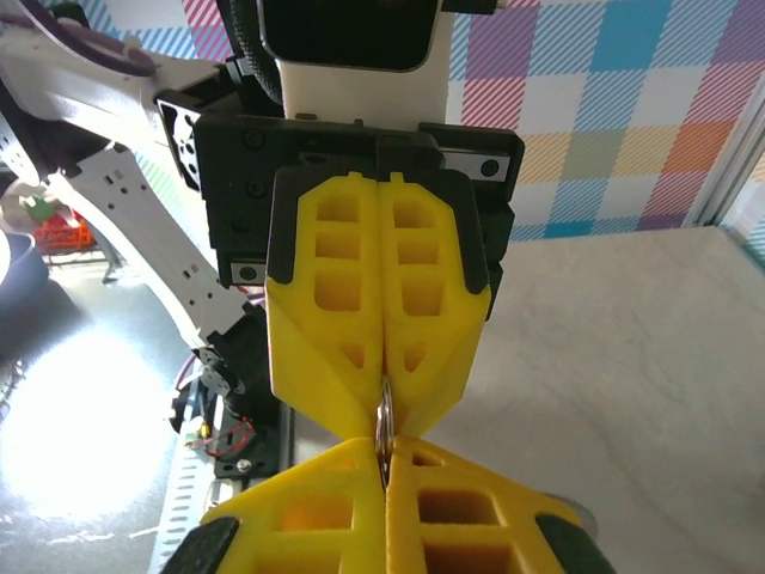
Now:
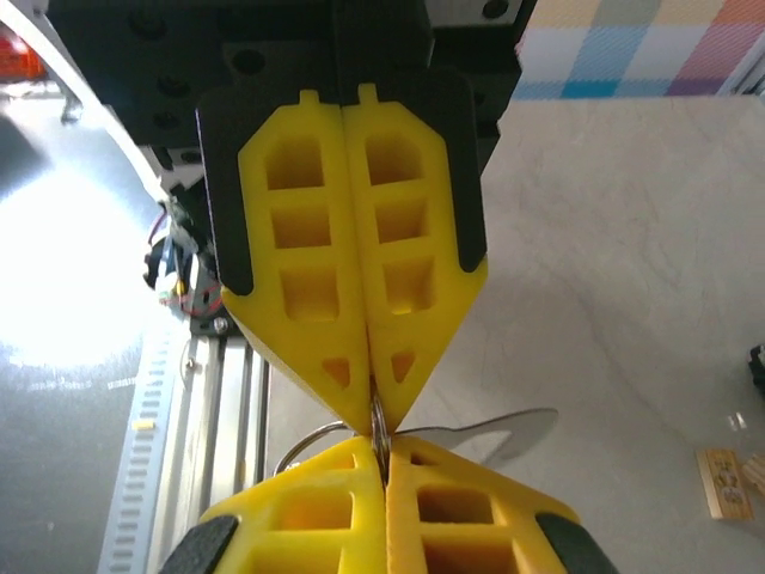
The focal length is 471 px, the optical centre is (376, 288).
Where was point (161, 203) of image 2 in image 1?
[195, 350]
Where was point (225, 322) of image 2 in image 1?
[248, 462]
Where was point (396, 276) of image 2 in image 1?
moved
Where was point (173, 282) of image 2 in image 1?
[199, 425]
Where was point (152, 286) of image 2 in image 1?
[177, 430]
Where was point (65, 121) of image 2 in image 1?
[106, 281]
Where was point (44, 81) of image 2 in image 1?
[91, 249]
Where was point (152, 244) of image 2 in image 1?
[179, 389]
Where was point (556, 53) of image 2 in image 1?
[534, 202]
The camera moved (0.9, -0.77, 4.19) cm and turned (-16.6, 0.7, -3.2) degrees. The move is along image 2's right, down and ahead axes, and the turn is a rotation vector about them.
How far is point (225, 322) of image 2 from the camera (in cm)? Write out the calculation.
Same point in image 1: (248, 462)
Lens distortion: small
Without the rotation = (248, 462) rotated by (16.6, -0.7, 3.2) degrees = (244, 312)
Shift in x = 244 - 225 = 19 px
Pixels from centre = 244 - 376 = -132 px
Depth = (focal length × move right - pixels from centre × move ahead) / shift = (471 × 0.9 - (-132) × 4.19) / 19 = (423.9 - (-553.08)) / 19 = 976.98 / 19 = 51.4 cm
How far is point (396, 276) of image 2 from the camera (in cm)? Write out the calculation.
Same point in image 1: it moved, so can't triangulate
Depth ≈ 9.0 cm
